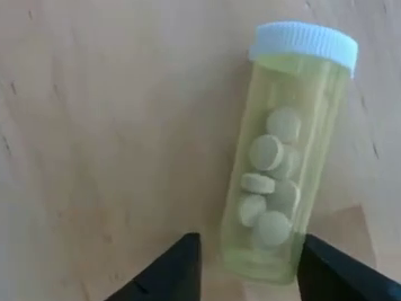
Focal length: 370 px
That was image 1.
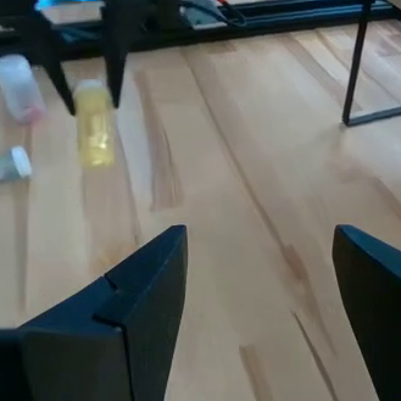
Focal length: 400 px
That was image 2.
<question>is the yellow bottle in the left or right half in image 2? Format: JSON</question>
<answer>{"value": "left"}</answer>
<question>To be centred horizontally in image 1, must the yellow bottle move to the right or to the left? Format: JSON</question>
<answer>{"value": "left"}</answer>
